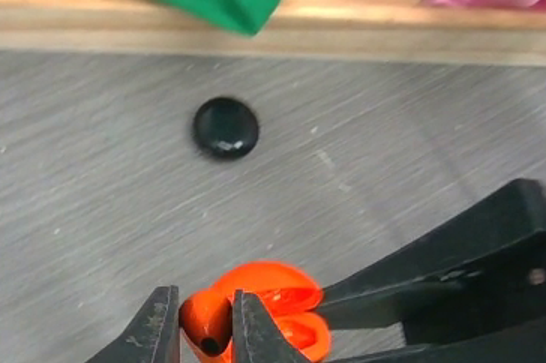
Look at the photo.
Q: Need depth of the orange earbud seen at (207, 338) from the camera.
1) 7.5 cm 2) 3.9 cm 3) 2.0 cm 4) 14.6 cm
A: 4
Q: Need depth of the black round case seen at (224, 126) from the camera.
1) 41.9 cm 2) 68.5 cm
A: 1
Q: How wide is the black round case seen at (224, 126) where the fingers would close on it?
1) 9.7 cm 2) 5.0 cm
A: 2
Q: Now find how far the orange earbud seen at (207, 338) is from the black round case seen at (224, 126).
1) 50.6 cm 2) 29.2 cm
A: 2
